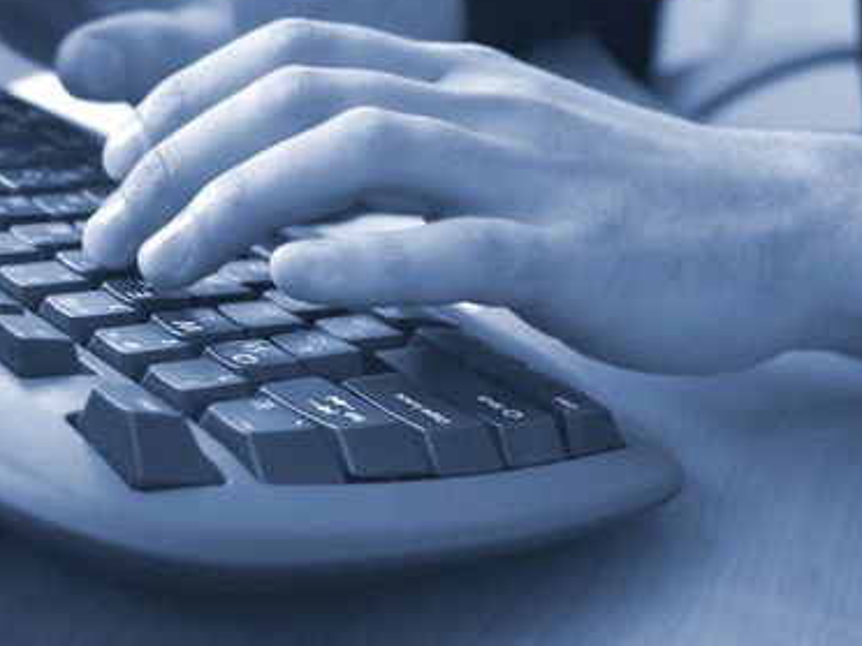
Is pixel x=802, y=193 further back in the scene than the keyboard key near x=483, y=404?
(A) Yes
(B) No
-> (A)
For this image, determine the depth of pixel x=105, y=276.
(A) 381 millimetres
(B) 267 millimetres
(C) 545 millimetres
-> (A)
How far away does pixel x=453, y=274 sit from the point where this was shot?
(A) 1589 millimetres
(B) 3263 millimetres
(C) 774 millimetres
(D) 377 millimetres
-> (D)
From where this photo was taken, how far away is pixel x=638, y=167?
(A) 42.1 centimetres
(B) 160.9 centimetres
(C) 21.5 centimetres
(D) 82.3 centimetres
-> (A)
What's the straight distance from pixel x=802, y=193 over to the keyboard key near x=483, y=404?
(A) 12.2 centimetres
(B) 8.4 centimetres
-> (A)
